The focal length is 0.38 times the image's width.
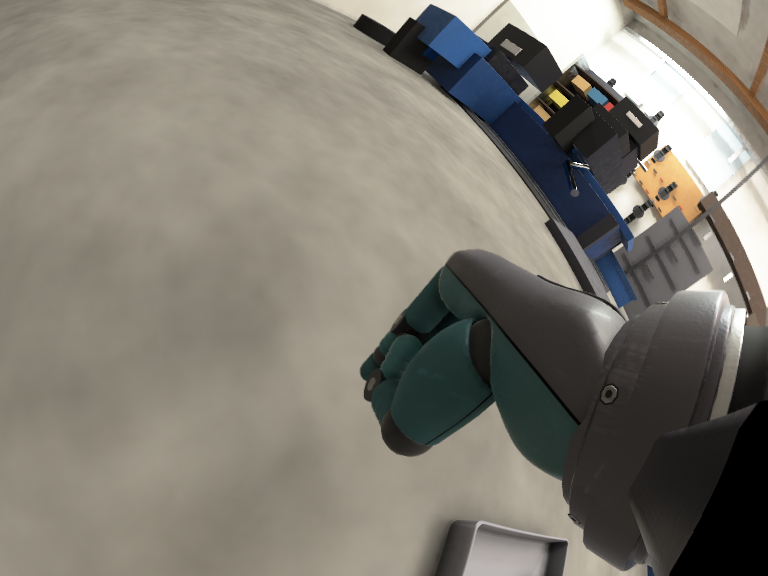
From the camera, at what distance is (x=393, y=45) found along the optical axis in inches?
57.84

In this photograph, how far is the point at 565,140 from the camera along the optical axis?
59.25 inches

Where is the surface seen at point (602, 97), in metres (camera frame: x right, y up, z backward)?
(3.098, 2.701, -2.658)

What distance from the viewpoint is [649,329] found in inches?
1.53

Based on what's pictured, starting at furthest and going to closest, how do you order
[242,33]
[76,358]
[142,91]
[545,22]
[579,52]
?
[579,52], [545,22], [242,33], [142,91], [76,358]

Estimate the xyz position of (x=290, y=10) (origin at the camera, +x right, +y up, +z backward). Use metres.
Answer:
(-0.507, 1.504, -1.004)

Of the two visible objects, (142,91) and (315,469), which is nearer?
(315,469)

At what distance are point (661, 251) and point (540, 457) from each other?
13.297 feet

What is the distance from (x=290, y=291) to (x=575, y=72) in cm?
529.4

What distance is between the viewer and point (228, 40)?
0.45 m

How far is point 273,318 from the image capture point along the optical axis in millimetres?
231

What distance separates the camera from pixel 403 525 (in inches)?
7.60

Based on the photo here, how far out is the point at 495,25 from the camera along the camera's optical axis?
256.7 cm

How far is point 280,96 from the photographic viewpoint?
42.4cm

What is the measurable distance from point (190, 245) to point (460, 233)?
45.6 cm

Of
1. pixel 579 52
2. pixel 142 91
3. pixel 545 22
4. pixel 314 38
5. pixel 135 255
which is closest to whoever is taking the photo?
pixel 135 255

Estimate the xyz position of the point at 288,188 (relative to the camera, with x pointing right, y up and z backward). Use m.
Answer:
(-0.113, 0.118, -0.319)

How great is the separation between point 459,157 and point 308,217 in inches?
28.61

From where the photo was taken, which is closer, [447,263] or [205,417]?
[447,263]

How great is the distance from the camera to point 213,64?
36.2cm

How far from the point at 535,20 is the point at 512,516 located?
519.2cm

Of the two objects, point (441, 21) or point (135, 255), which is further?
point (441, 21)

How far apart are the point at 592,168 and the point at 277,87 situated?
211.4 cm
